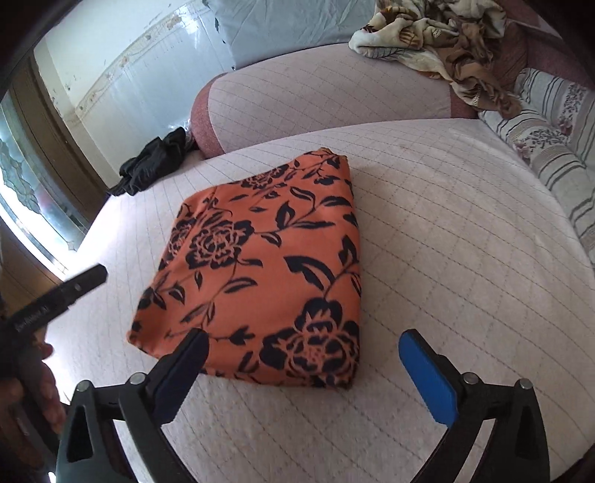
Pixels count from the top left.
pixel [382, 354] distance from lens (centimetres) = 18
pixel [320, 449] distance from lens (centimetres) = 14
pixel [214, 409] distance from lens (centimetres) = 18
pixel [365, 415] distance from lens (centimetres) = 15
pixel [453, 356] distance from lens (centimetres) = 16
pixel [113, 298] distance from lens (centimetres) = 33
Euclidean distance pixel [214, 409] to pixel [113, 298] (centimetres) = 32
